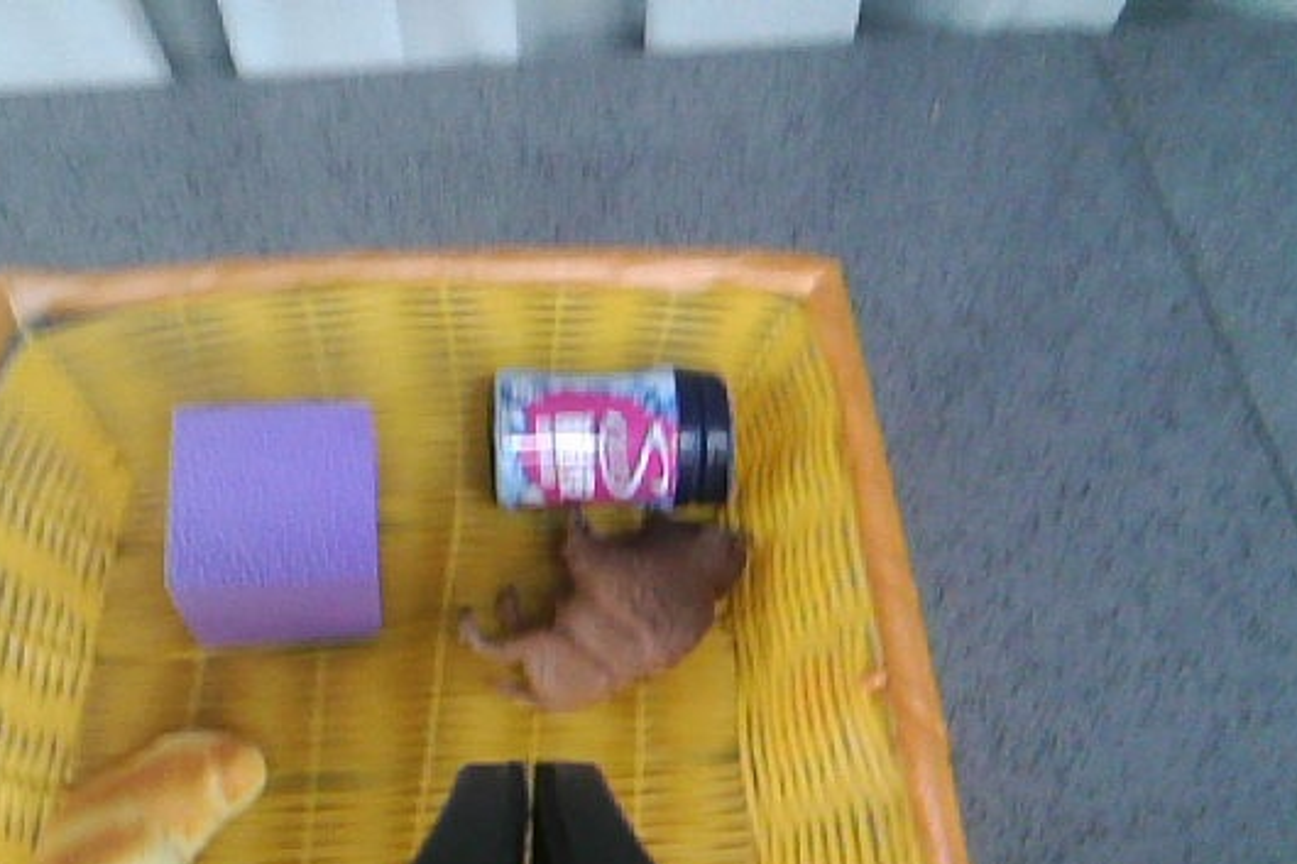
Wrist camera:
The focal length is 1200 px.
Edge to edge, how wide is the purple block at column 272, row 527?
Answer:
6.0 centimeters.
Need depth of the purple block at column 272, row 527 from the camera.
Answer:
35.6 centimeters.
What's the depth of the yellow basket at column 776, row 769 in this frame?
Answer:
37.2 centimeters.
